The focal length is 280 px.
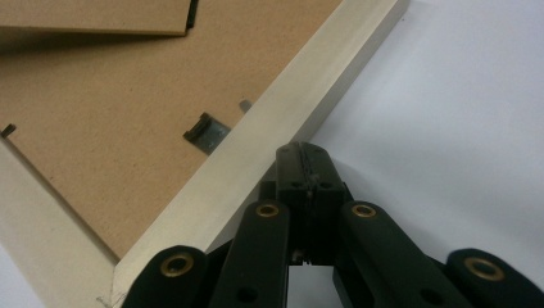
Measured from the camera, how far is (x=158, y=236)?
4.17 inches

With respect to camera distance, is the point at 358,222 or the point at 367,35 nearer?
the point at 358,222

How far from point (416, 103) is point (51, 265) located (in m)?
0.162

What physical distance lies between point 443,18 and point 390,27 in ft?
0.105

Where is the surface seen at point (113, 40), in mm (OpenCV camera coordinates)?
(-110, -79, 193)

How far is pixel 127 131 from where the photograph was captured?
157 mm

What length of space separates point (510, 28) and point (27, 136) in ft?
0.897

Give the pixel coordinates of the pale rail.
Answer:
[270, 159]

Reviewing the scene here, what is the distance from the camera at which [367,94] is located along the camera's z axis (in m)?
0.118

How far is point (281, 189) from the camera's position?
0.075 meters

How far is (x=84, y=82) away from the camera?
0.599 ft

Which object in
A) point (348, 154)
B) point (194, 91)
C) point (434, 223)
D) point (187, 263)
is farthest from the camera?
point (194, 91)

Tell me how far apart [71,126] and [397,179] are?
0.184 meters

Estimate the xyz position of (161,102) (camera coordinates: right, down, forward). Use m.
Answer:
(-0.064, -0.030, 0.161)

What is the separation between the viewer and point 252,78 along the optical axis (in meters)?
0.146

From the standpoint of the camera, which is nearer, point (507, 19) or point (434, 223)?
point (434, 223)

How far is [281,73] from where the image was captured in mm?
127

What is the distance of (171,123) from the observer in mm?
148
